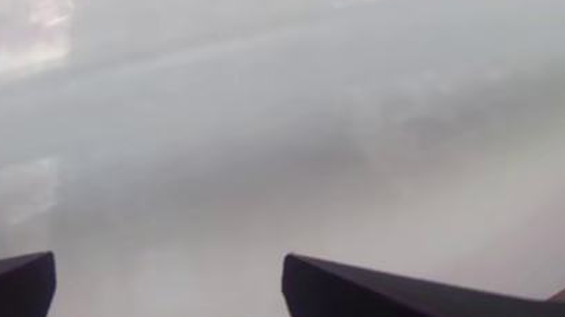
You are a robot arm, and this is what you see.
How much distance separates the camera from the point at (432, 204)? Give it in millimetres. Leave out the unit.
424

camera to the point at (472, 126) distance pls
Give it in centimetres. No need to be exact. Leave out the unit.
39

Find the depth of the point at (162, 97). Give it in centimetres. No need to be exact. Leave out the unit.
29

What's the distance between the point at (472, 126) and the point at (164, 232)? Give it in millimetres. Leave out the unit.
275

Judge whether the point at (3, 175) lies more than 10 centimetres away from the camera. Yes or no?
yes

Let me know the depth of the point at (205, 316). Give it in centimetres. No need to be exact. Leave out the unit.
41

